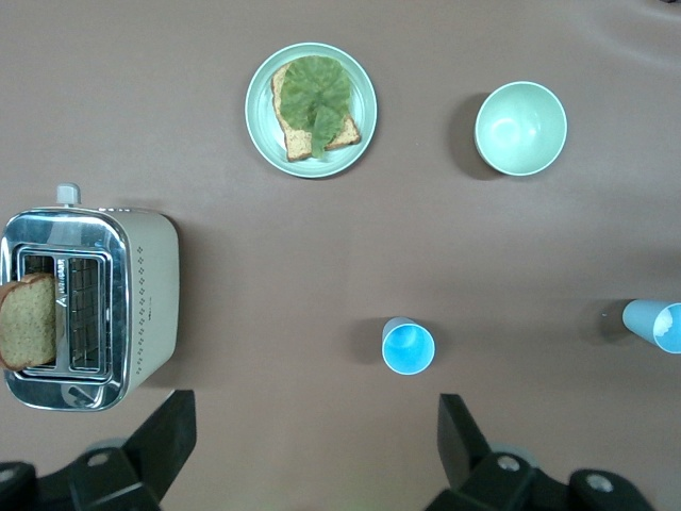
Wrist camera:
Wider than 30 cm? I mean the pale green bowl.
no

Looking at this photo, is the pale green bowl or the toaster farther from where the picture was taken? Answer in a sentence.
The pale green bowl is the farther one.

